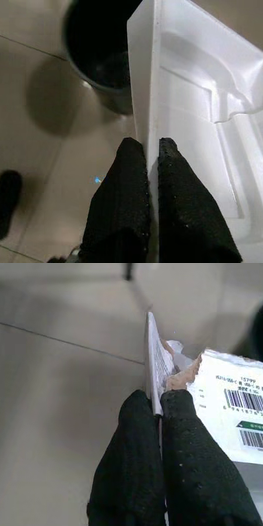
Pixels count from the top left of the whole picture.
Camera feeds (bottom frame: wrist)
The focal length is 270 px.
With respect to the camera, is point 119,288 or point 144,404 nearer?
point 144,404

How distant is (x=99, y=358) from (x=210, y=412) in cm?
55.6

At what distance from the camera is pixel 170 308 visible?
2.400 feet

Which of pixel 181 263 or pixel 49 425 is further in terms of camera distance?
pixel 181 263

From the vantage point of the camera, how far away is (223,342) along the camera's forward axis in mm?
731

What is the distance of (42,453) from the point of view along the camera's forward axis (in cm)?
58.3

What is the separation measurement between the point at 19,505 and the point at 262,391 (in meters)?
0.551

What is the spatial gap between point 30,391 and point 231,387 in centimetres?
55.5

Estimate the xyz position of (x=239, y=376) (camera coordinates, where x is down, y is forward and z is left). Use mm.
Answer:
(-10, 151, -61)

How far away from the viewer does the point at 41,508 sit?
0.554 m

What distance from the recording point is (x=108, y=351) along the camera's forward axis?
67.1 cm

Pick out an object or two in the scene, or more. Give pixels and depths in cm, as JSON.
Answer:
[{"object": "box", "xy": [251, 419], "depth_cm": 13.2}]

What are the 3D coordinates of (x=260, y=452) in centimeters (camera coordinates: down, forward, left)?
(2.6, 11.9, -5.7)

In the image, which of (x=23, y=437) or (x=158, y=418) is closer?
(x=158, y=418)

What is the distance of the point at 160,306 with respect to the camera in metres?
0.728

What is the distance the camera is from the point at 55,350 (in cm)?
65.5

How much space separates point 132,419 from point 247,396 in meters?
0.090

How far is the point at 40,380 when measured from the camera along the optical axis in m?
0.627
